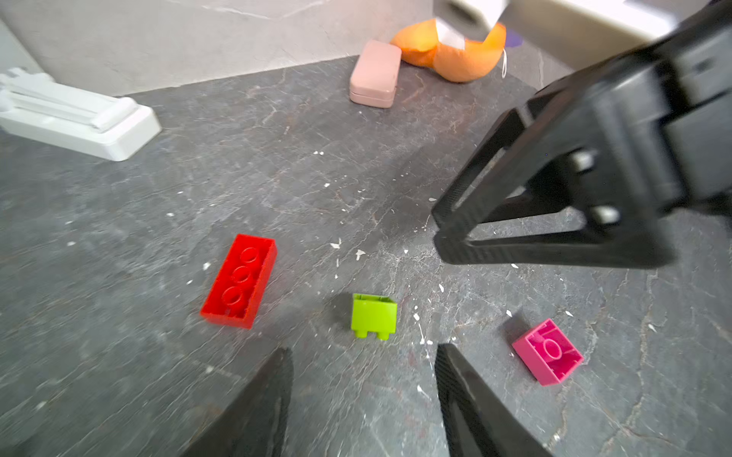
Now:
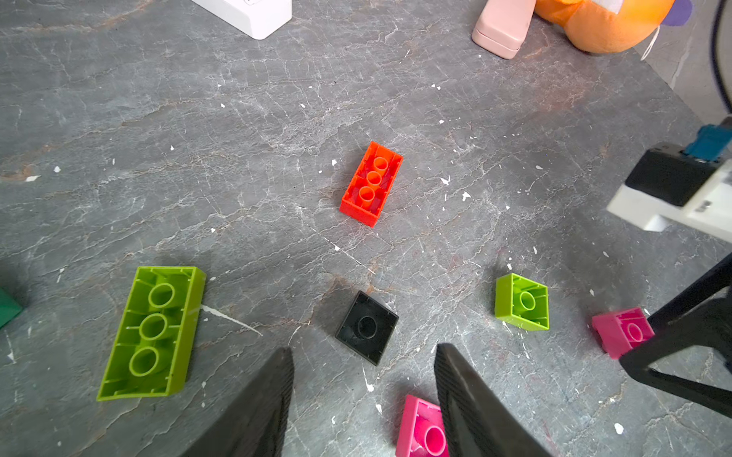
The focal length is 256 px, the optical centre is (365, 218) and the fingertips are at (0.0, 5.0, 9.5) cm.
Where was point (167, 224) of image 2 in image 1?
out of view
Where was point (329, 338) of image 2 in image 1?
out of view
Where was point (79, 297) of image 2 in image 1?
out of view
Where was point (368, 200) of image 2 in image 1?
[234, 302]
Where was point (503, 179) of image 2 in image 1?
[397, 223]
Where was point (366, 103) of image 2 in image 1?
[244, 191]
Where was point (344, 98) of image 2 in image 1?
[219, 192]
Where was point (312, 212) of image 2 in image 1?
[178, 334]
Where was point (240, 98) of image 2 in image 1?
[95, 229]
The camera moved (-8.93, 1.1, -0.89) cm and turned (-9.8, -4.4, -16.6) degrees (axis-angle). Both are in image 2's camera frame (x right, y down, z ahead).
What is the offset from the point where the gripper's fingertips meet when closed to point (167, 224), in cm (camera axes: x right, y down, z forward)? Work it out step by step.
Same point in image 1: out of view, so can't triangulate
Estimated depth ≈ 18.7 cm
Right of the camera = (x − centre x) × depth ÷ focal length = (167 − 365) × 18.7 ÷ 256 = -14.5 cm
Down from the camera = (y − centre y) × depth ÷ focal length = (224 − 218) × 18.7 ÷ 256 = 0.4 cm
From the fingertips = (right, down, depth) − fingertips = (-14.5, 0.4, 18.7) − (0.0, 5.0, 9.5) = (-14.5, -4.6, 9.2) cm
Is that point where the fingertips would close? no
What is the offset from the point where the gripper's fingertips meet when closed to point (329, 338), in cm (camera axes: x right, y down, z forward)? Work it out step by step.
Same point in image 1: out of view, so can't triangulate
Estimated depth ≈ 17.9 cm
Right of the camera ≈ -2.5 cm
Down from the camera ≈ 7.8 cm
From the fingertips = (right, down, depth) − fingertips = (-2.5, 7.8, 17.9) − (0.0, 5.0, 9.5) = (-2.5, 2.8, 8.4) cm
Is that point where the fingertips would close? no
